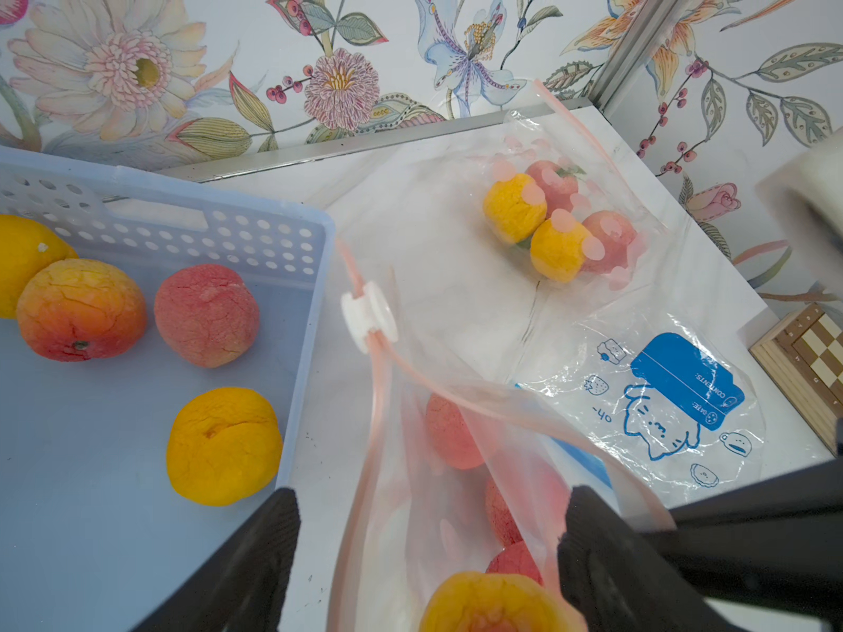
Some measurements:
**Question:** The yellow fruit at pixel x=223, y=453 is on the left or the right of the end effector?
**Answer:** Left, no doubt.

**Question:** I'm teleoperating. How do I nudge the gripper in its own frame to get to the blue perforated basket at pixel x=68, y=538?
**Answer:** You'd move 9 inches left, 5 inches down and 3 inches forward.

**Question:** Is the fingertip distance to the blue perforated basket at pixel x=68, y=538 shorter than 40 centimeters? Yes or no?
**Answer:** yes

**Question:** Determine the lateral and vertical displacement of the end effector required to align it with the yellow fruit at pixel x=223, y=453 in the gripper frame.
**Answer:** In the end effector's frame, pointing the fingers straight at the yellow fruit at pixel x=223, y=453 calls for a shift of 5 inches left and 3 inches down.

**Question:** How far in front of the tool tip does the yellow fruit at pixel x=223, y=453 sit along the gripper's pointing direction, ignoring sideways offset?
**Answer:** About 3 inches along the axis.

